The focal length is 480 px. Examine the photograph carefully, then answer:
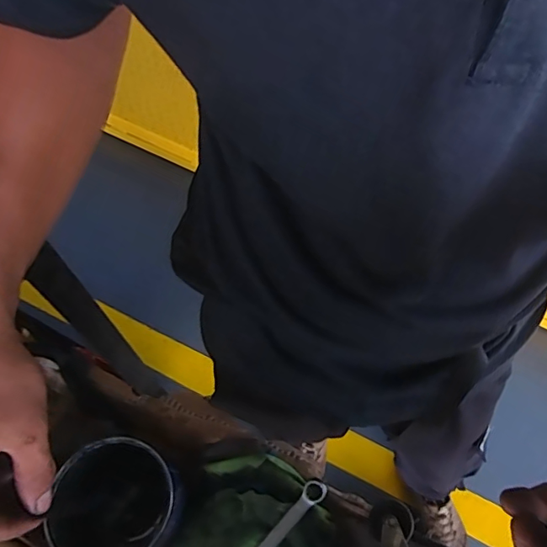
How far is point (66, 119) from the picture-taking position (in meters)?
0.375

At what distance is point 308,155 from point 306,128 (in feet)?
0.057

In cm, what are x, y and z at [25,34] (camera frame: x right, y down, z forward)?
(-15.7, -15.3, 34.2)

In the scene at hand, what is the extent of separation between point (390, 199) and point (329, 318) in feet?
0.427

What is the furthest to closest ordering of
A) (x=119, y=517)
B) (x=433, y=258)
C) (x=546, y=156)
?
1. (x=119, y=517)
2. (x=433, y=258)
3. (x=546, y=156)

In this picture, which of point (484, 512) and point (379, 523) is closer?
point (379, 523)

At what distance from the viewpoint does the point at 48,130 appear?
1.199 ft

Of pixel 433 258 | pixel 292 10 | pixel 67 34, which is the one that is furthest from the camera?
pixel 67 34

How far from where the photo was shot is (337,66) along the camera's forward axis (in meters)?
0.196

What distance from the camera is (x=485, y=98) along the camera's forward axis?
18.1 centimetres

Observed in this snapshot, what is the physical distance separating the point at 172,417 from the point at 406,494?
93.7 centimetres

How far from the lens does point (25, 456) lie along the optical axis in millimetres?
332

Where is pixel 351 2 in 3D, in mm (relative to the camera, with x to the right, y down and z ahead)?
(28, -95, 174)

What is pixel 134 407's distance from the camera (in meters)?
0.501

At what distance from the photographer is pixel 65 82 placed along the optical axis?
367 millimetres

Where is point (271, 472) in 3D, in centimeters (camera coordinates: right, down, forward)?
(-0.1, 18.6, 44.2)

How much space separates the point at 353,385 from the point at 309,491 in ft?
0.381

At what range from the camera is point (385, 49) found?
18.3 centimetres

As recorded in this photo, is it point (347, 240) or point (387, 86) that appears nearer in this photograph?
point (387, 86)

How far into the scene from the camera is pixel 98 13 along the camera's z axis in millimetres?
341

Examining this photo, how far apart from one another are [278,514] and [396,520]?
0.108 m

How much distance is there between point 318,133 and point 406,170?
0.144 ft

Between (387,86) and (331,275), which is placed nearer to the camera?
(387,86)
